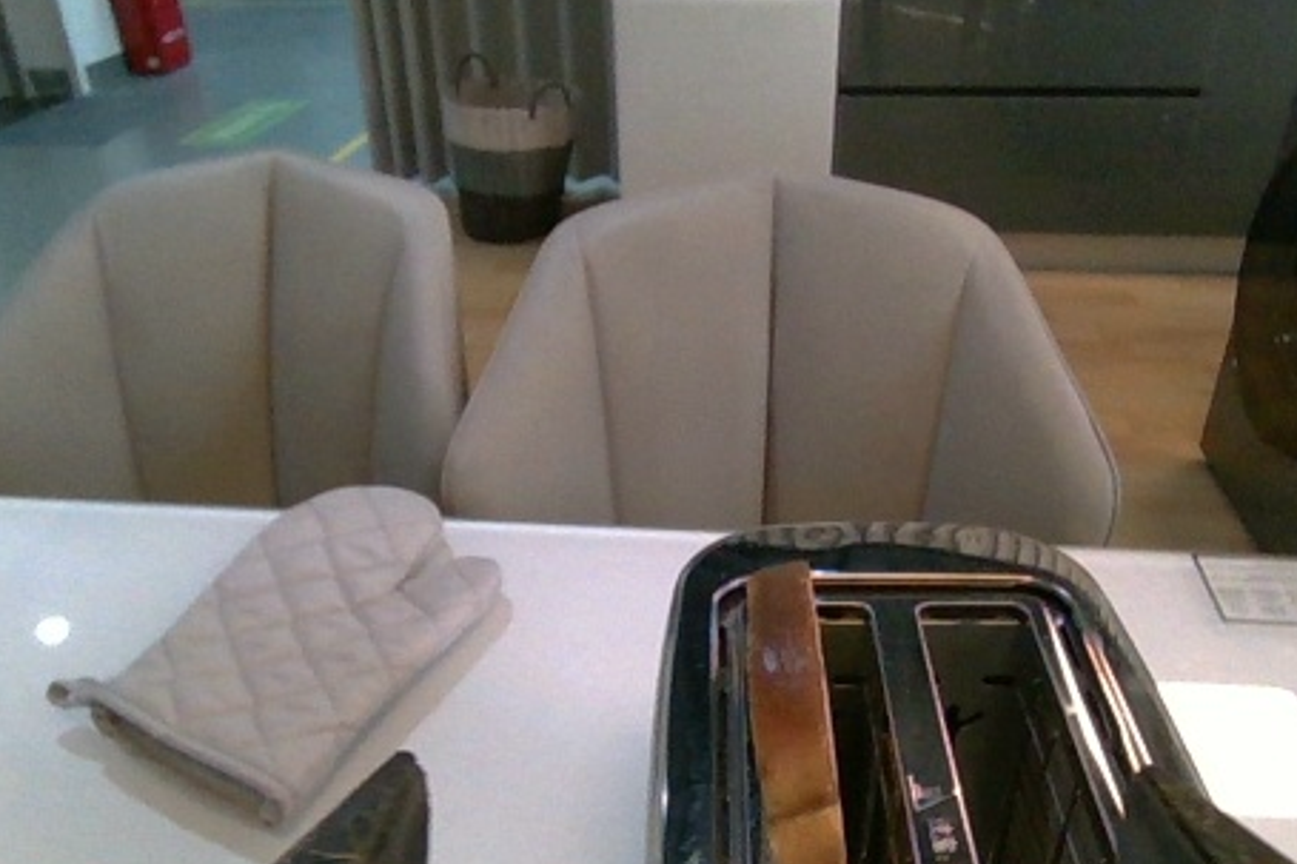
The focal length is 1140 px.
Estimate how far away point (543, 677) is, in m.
0.657
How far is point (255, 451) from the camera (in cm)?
104.0
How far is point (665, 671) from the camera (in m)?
0.368
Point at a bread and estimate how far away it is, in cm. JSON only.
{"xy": [788, 688], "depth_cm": 33.6}
